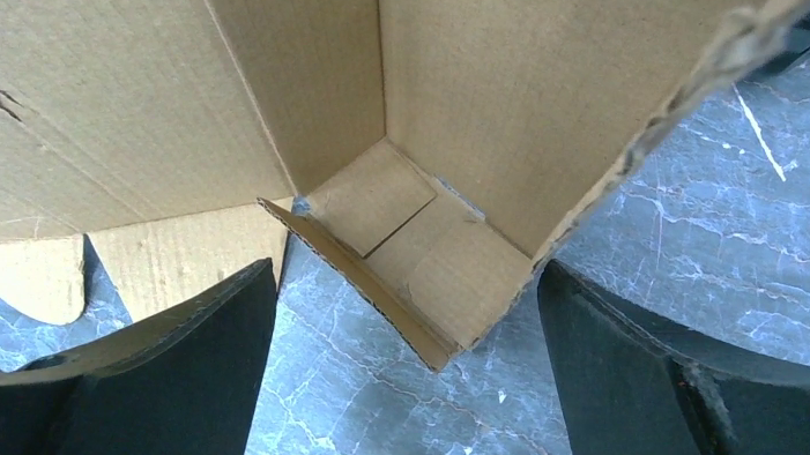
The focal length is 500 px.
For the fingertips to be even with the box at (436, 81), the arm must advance 0.05 m.
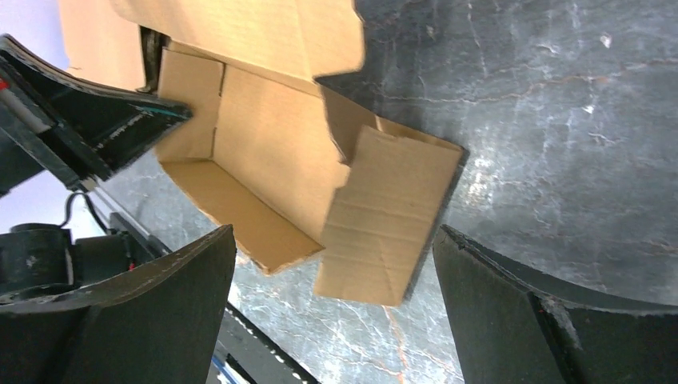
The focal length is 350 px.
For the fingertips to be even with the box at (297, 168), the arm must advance 0.08 m.
